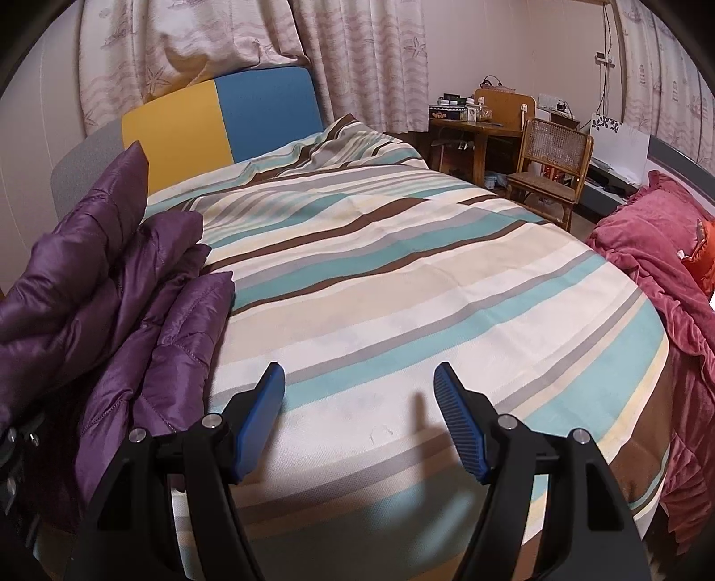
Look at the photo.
Check whether the distance from the camera to pixel column 145, row 238 is below 0.11 meters.
nope
Locate a wooden desk and estimate the distance from the camera (meters). If it isn't there, say 'absent'.
column 473, row 130, 1.072 meters
Determine whether the striped bedspread at column 402, row 277 is positioned at a distance of less than 0.5 meters from the camera. If it isn't there, say 'absent'.
yep
